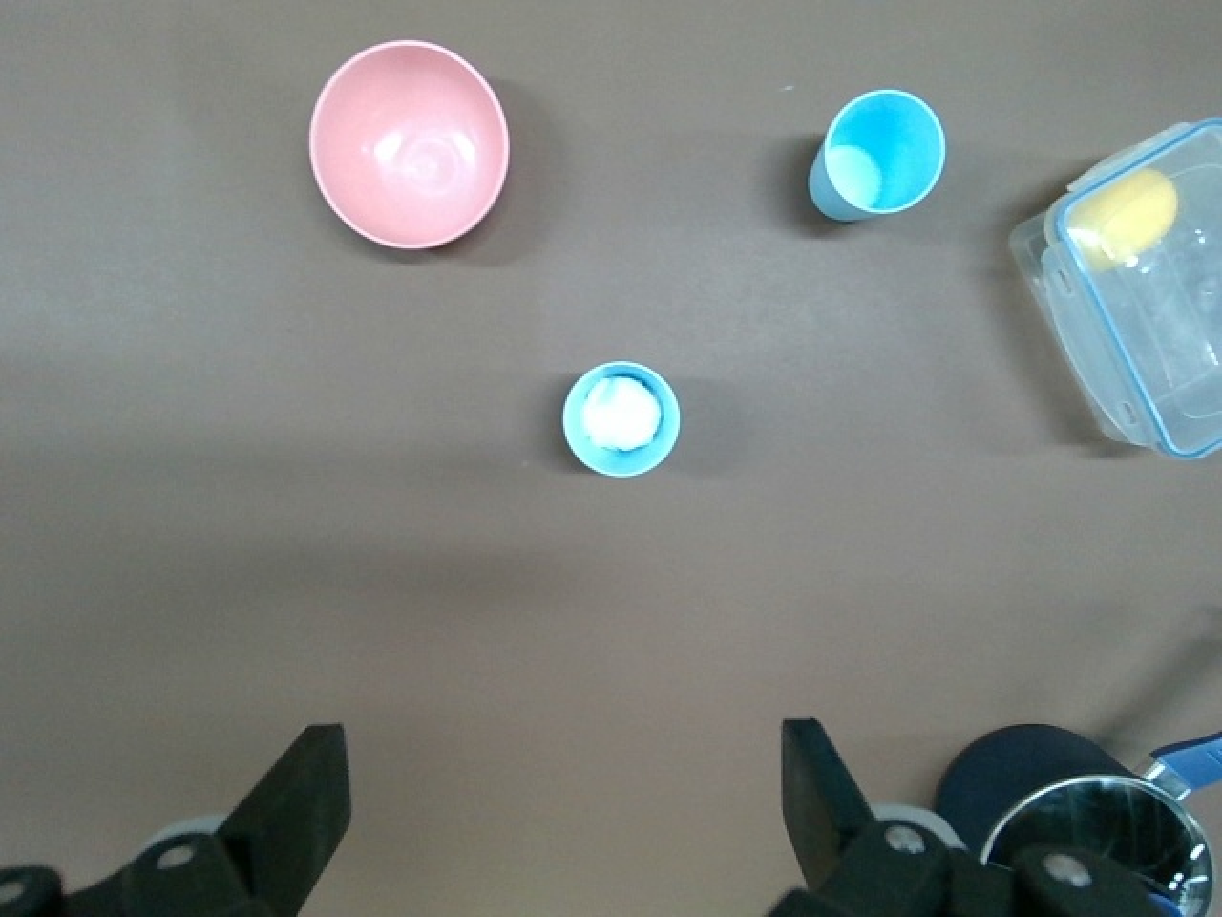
From the camera, how far is the bright sky-blue cup? Answer: 526 millimeters.
Tell me how wide the bright sky-blue cup is. Answer: 81 millimeters.
